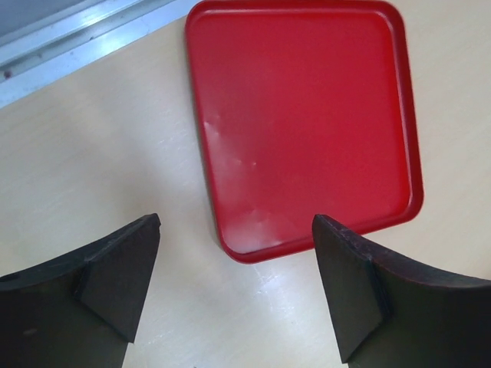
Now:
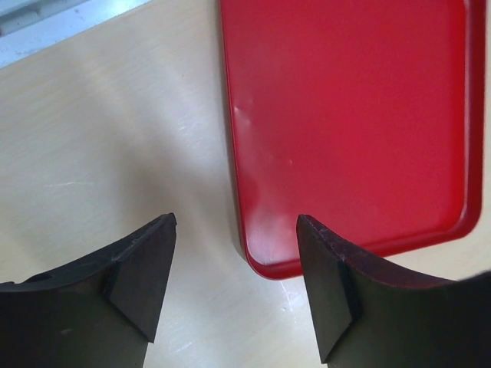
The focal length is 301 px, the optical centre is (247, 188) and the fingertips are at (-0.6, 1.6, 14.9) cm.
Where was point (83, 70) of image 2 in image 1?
[75, 101]
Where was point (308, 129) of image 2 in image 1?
[268, 136]
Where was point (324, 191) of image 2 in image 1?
[287, 187]
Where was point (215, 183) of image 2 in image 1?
[192, 187]
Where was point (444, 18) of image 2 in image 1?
[375, 43]
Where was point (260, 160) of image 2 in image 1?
[229, 164]
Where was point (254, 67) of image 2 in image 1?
[218, 88]
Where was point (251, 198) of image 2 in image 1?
[224, 197]
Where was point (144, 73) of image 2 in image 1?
[126, 101]
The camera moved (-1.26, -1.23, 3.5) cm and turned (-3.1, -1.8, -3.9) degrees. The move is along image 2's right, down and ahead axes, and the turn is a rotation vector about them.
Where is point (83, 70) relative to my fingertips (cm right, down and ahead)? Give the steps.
In image 1: (75, 101)
Lens distortion: small
With the camera's turn undone = (75, 101) rotated by (3.1, 1.8, 3.9) degrees = (91, 73)
Shift in x = 91 - 83 = 8 px, too small to triangulate
Estimated depth ≈ 15.0 cm
Right of the camera ≈ -8.3 cm
Down from the camera ≈ -6.0 cm
From the fingertips = (right, down, depth) - fingertips = (-8.3, -6.0, 15.0) - (-0.6, 1.6, 14.9) = (-7.7, -7.6, 0.1) cm
Is that point where the fingertips would close? no
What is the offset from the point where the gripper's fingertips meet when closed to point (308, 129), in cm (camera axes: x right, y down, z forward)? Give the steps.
In image 1: (268, 136)
Lens distortion: small
With the camera's turn undone = (268, 136) rotated by (3.1, 1.8, 3.9) degrees = (282, 121)
Shift in x = 282 - 308 = -26 px
Pixels from centre = 282 - 247 = 35 px
Depth = (focal length × move right - pixels from centre × move ahead) / shift = (301 × (-1.26) - 35 × 3.5) / (-26) = (-379.26 - 122.5) / (-26) = -501.76 / (-26) = 19.3 cm
Right of the camera = (x - centre x) × depth / focal length = (308 - 247) × 19.3 / 301 = 3.9 cm
Down from the camera = (y - centre y) × depth / focal length = (129 - 188) × 19.3 / 301 = -3.8 cm
From the fingertips = (right, down, depth) - fingertips = (3.9, -3.8, 19.3) - (-0.6, 1.6, 14.9) = (4.5, -5.4, 4.4) cm
Is that point where the fingertips would close? no
